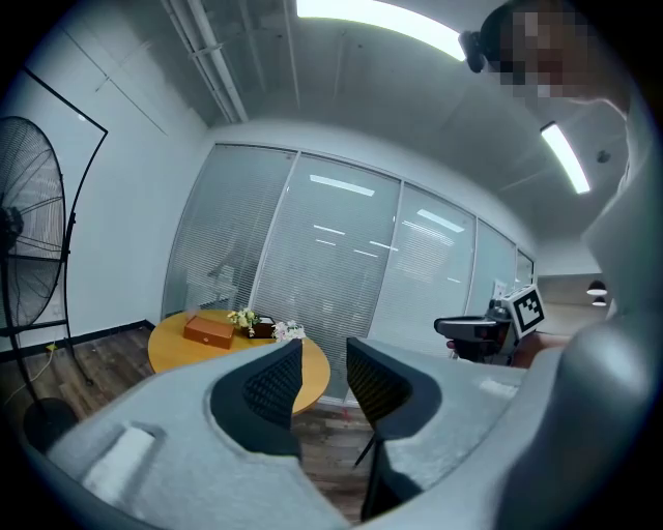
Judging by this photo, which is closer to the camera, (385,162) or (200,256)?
(200,256)

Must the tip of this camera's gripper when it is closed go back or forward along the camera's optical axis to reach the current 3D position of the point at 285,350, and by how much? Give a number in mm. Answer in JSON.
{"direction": "back", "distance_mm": 30}

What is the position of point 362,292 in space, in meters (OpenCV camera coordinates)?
(0.298, 0.272, 1.405)

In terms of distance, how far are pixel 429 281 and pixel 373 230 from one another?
79.1 cm

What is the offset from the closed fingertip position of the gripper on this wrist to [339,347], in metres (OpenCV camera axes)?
(0.082, 0.738, 1.247)

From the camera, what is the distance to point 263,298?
1.355 metres

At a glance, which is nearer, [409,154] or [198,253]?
[198,253]

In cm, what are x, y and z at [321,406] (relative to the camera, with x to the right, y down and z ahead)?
(-8.2, 149.1, 128.4)

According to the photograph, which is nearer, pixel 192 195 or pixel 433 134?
pixel 192 195

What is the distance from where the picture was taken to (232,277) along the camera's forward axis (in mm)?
1354

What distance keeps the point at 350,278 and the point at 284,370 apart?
1.355 metres

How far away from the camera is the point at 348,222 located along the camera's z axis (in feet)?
4.736

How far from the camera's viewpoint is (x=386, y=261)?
56.67 inches

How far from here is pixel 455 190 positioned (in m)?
1.573

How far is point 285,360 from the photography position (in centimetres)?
7.4

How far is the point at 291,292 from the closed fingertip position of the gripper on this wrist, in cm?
132.6

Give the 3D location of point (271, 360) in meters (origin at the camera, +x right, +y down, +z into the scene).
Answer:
(-0.028, 0.048, 0.067)

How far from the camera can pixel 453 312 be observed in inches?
57.10

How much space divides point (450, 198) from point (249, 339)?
244.5 centimetres

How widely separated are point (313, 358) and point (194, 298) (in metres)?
1.409

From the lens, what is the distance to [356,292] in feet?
4.600

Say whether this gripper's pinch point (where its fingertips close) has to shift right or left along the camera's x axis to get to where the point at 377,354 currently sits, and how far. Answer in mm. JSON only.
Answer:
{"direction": "right", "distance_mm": 18}

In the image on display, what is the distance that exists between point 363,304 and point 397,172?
4.831 ft

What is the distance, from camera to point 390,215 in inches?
58.13

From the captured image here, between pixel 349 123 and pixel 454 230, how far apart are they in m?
1.782
